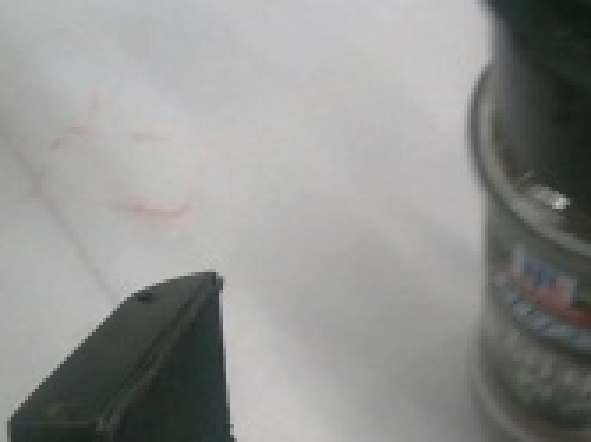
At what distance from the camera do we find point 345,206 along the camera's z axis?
0.186 meters

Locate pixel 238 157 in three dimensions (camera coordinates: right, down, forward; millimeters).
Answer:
(-13, -16, 201)

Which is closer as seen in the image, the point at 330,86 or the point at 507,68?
the point at 507,68

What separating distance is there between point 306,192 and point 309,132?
0.019m

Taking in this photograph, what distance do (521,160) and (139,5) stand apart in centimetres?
18.2

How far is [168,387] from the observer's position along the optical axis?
8.1cm

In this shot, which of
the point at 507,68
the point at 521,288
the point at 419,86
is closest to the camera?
the point at 507,68

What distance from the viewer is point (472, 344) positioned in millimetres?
158

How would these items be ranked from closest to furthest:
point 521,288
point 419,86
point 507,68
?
point 507,68, point 521,288, point 419,86

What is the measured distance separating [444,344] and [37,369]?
0.089m

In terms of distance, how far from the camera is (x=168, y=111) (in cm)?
21.5

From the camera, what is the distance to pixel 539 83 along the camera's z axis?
0.070 m

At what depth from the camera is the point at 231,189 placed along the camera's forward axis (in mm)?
196

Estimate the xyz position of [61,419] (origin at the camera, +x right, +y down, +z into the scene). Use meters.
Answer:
(-0.020, 0.017, 0.068)

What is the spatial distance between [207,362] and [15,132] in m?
0.148

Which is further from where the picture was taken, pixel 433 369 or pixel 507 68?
pixel 433 369

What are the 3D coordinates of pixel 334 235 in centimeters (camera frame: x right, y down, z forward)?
(1.0, 0.3, 18.2)

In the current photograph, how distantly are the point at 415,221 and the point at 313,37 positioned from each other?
7.0 cm

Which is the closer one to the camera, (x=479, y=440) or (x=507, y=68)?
(x=507, y=68)

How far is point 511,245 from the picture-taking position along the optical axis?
9.4 cm

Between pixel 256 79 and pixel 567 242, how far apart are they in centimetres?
14.4

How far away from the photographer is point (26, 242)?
0.649 ft

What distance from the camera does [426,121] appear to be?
0.645ft
